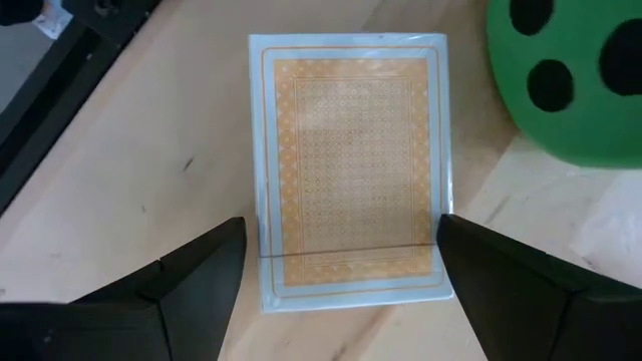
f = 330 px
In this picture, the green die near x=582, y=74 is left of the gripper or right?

right

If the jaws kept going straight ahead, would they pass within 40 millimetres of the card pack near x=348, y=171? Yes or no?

Yes.

